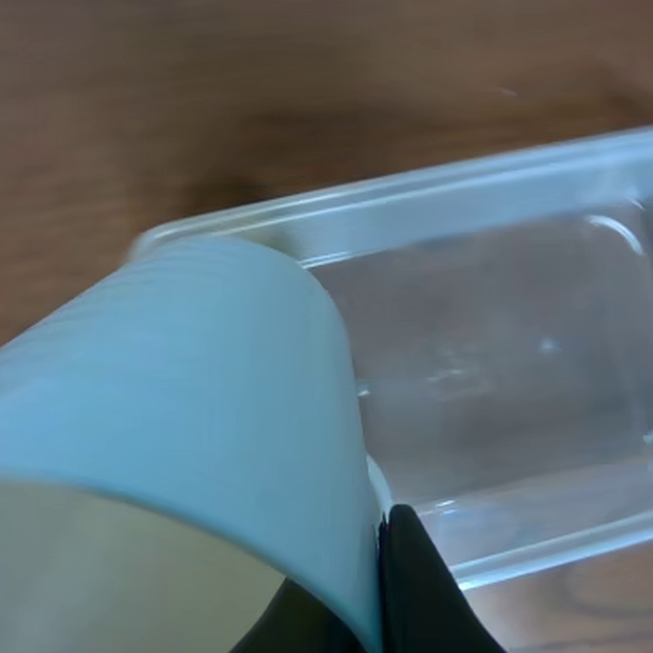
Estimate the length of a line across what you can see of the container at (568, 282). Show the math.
Physical size ≈ 18.9 cm
Edges: (453, 165), (542, 566)
Size in the image = √((542 - 453)² + (566 - 165)²) = 411 px
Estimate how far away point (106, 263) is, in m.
0.35
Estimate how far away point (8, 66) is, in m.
0.36
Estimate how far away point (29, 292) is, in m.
0.35
